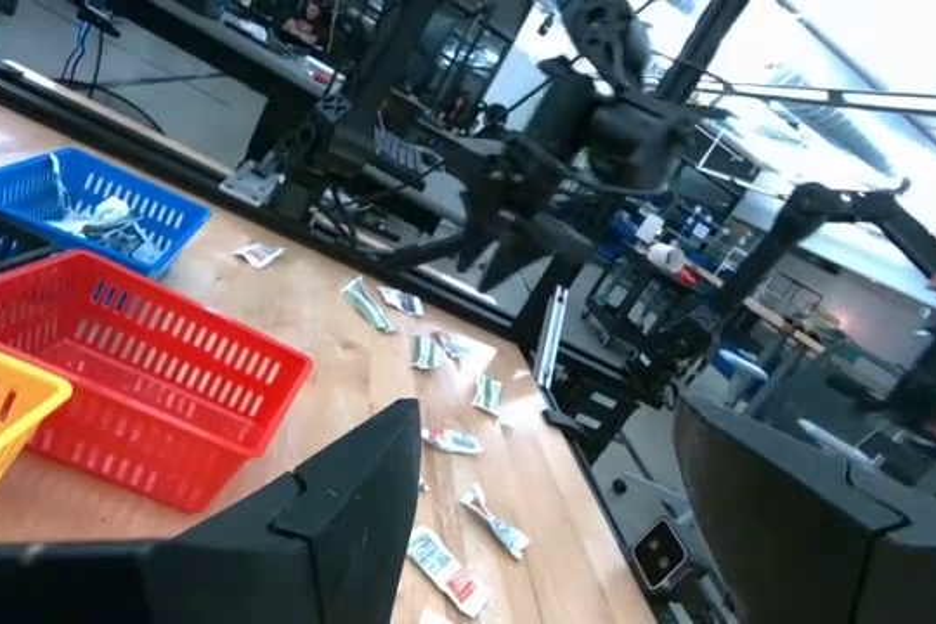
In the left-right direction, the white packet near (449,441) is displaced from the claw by 1.8 inches left.
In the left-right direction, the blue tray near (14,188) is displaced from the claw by 13.0 inches left.
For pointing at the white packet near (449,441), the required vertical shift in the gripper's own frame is down.
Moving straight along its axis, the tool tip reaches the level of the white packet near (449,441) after 12.5 inches.
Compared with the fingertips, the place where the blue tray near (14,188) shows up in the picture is higher.
